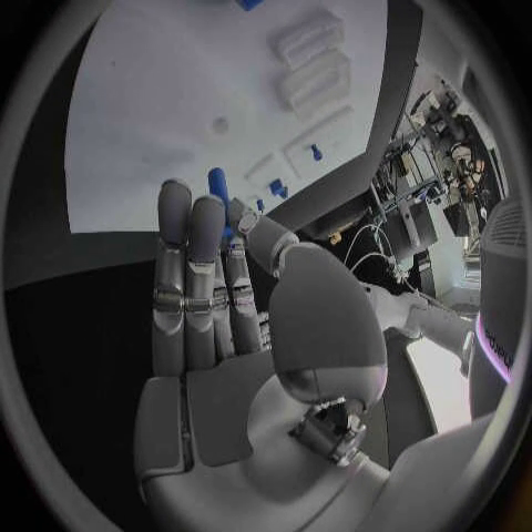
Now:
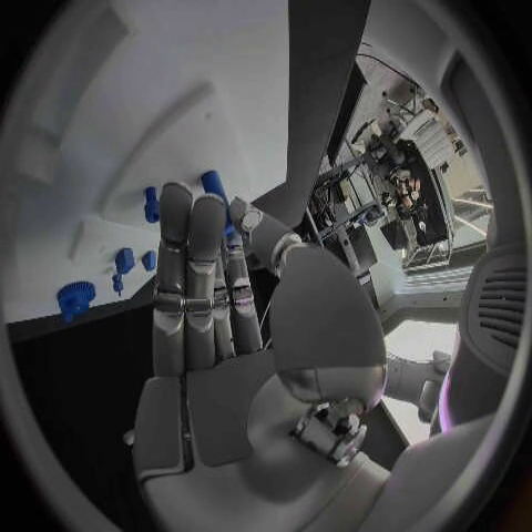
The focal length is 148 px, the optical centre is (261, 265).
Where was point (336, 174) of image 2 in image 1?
[397, 147]
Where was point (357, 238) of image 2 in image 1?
[418, 214]
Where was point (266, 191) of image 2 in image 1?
[355, 156]
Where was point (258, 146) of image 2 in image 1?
[360, 130]
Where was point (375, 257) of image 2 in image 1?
[435, 236]
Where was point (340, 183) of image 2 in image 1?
[402, 156]
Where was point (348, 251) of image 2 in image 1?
[409, 225]
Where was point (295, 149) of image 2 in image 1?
[375, 131]
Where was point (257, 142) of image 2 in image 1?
[360, 127]
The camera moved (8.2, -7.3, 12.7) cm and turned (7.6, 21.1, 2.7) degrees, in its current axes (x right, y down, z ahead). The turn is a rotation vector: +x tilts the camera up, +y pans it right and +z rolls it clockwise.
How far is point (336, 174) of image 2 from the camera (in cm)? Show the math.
In image 1: (397, 147)
Lens distortion: too large to triangulate
Estimated depth ≈ 101.0 cm
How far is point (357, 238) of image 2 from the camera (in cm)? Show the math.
In image 1: (418, 214)
Lens distortion: too large to triangulate
Estimated depth ≈ 110.5 cm
